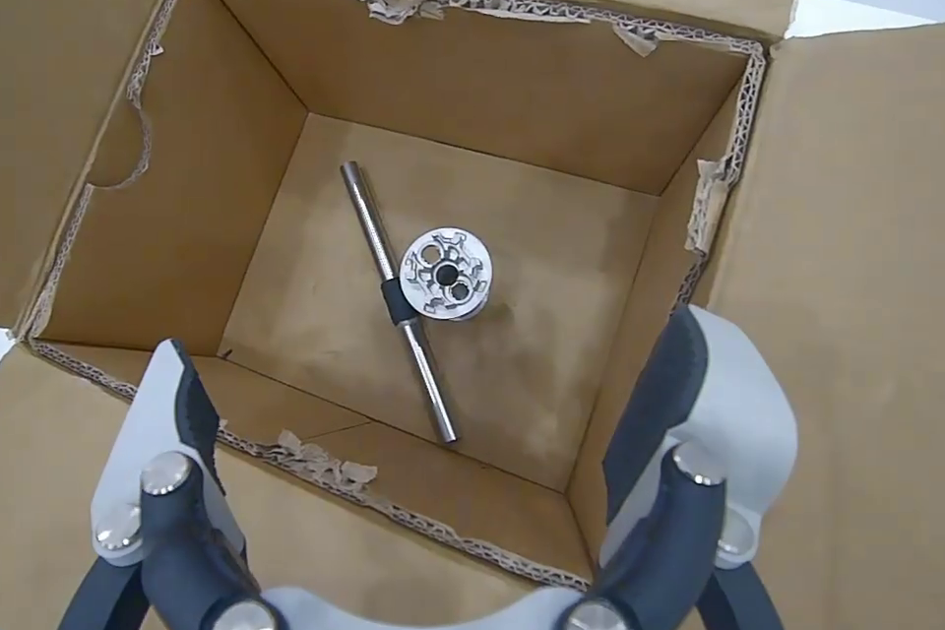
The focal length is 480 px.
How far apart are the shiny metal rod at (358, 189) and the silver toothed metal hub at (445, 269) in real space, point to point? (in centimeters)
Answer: 11.7 centimeters.
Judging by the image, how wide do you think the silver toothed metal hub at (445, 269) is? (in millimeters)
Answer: 57 millimeters.
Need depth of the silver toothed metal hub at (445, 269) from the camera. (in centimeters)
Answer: 29.5 centimeters.
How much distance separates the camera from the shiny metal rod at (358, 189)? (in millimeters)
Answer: 368 millimeters.
